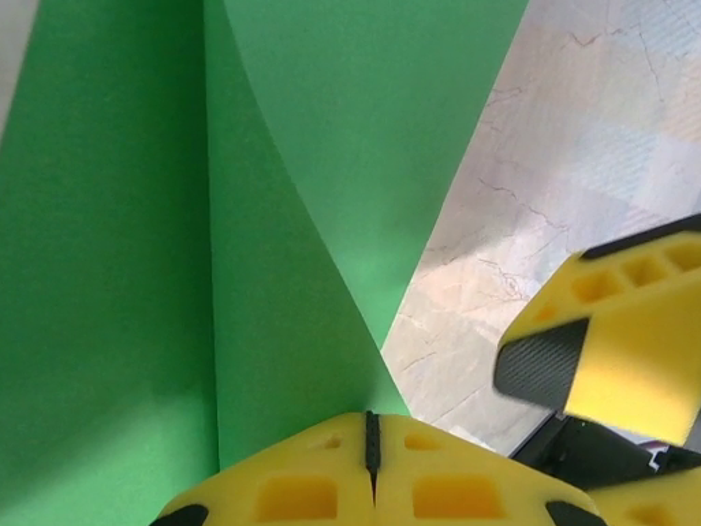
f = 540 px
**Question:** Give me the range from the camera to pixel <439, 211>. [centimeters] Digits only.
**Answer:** 14.1

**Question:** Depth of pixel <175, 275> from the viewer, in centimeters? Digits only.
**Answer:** 8.6

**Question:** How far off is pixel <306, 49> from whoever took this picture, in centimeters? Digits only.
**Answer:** 8.6

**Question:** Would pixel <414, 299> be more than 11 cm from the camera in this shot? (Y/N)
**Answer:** Y

